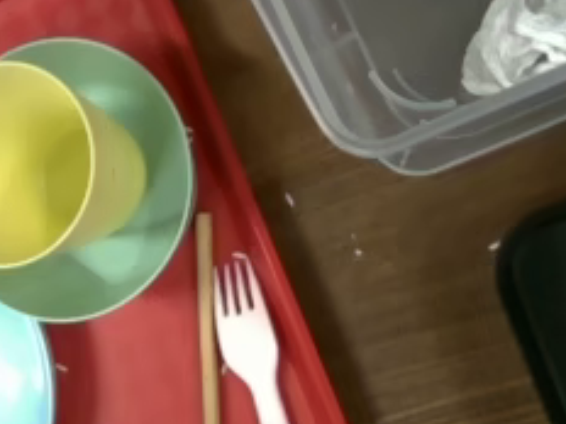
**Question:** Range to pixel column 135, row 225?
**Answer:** Pixel column 135, row 225 sits about 34.2 cm away.

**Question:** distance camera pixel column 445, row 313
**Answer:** Pixel column 445, row 313 sits about 34.6 cm away.

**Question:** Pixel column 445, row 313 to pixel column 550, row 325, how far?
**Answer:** Straight line: 4.3 cm.

